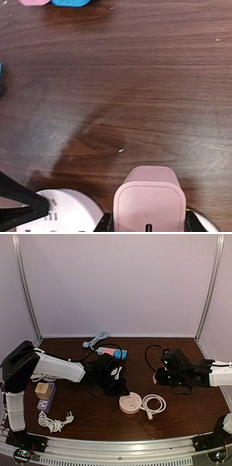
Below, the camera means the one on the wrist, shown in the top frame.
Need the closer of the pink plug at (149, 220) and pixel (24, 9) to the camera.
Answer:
The pink plug at (149, 220).
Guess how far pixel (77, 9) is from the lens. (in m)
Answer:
About 0.318 metres.
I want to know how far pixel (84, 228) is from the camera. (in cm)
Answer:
About 20.0 centimetres.
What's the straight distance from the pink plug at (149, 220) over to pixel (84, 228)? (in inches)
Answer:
About 5.5 inches.
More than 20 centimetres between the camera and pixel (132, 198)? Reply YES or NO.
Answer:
NO.
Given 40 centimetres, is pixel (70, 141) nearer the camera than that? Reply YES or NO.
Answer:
YES.
